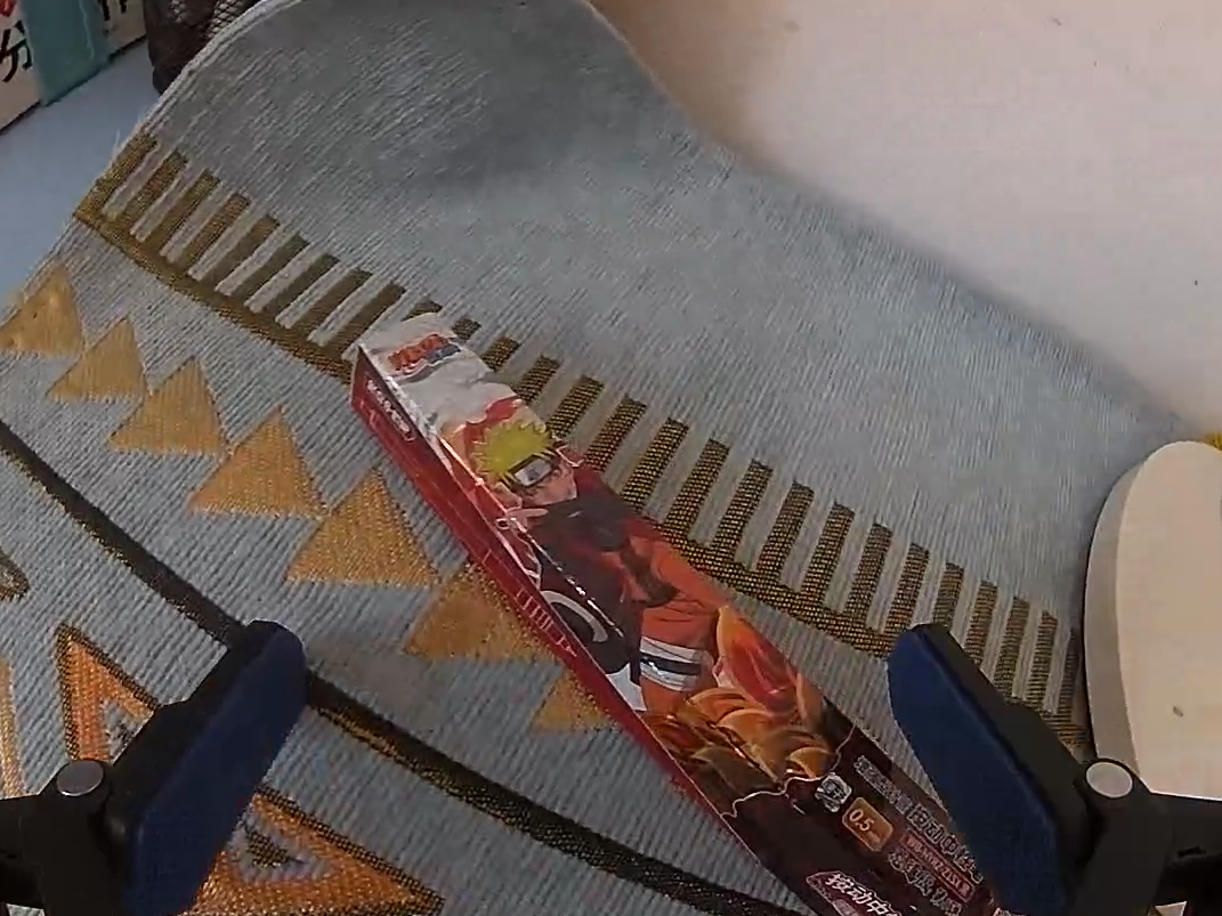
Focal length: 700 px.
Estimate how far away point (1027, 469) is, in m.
0.170
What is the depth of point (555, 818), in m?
0.107
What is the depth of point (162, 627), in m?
0.110
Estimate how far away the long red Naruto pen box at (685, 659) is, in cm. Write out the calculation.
Actual span ~ 2.8 cm
Edges: (621, 724), (735, 610)
Span in pixels = sqrt((735 - 621)**2 + (724 - 610)**2) = 161 px
Depth = focal length * actual span / span in pixels = 700 * 2.8 / 161 = 12.2 cm
